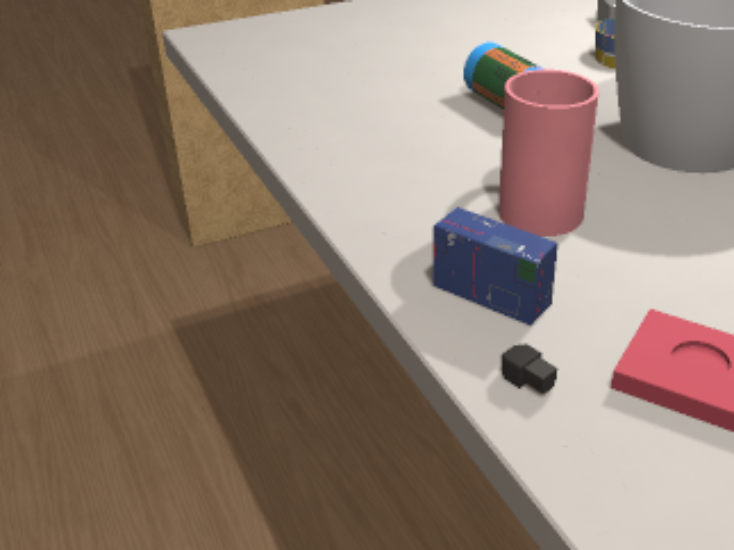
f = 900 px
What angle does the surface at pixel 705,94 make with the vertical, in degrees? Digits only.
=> 9
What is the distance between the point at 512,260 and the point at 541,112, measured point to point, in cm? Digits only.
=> 11
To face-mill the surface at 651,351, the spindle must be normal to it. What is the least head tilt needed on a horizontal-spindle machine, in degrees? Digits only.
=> 90
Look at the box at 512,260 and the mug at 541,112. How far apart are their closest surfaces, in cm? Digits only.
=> 7
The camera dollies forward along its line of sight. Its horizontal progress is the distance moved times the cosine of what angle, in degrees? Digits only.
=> 36
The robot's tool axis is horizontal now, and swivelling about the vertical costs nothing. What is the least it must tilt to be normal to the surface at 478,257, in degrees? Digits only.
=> 0
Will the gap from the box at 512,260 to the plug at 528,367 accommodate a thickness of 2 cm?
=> Yes.
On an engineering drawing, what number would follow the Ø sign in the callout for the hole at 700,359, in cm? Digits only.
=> 3
